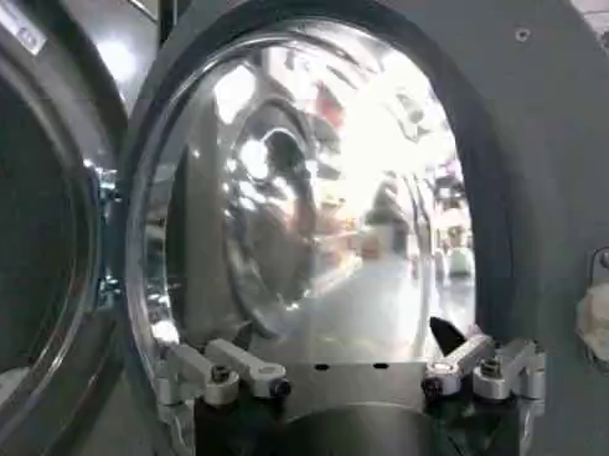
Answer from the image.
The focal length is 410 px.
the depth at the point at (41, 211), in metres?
0.466 m
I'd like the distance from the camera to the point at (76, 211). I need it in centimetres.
48.8 cm
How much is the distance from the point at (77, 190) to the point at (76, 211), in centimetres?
2.5 cm
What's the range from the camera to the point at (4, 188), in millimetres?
438 mm
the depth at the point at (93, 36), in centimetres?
49.3 cm
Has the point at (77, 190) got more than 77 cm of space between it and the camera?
no
